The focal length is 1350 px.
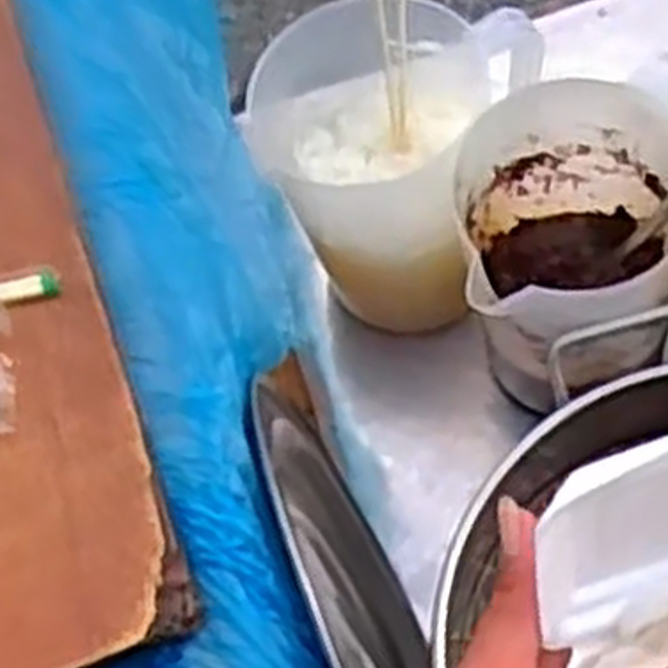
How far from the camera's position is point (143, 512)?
1.801 ft

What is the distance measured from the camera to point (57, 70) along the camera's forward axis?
26.13 inches

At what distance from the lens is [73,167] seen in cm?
63.5

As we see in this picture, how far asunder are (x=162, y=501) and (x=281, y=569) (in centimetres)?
5.5

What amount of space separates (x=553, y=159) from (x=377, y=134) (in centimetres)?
11.6

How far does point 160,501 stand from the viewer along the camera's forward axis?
554 mm

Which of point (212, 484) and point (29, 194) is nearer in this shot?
point (212, 484)

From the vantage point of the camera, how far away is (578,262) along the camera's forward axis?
0.85 meters

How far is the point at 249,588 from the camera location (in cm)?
54.4

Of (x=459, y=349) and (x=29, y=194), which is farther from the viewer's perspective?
(x=459, y=349)

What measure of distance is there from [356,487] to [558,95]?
30.4 cm

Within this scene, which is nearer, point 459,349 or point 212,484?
point 212,484

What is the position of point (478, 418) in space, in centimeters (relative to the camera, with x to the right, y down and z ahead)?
(9.8, 5.7, 90.4)

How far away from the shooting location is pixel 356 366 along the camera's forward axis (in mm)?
923

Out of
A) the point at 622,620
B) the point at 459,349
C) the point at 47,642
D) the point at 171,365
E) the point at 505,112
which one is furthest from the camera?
the point at 459,349

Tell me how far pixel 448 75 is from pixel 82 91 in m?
0.26

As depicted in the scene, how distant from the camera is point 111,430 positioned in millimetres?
567

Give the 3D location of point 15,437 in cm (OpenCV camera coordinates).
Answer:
(-12.9, 4.3, 57.2)

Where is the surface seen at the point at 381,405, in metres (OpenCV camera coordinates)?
(0.032, 0.049, 0.920)

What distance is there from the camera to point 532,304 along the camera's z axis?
743 millimetres

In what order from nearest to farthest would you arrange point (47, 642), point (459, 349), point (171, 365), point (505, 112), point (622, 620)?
1. point (622, 620)
2. point (47, 642)
3. point (171, 365)
4. point (505, 112)
5. point (459, 349)

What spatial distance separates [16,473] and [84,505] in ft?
0.11

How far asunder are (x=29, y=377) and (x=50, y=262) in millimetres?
55
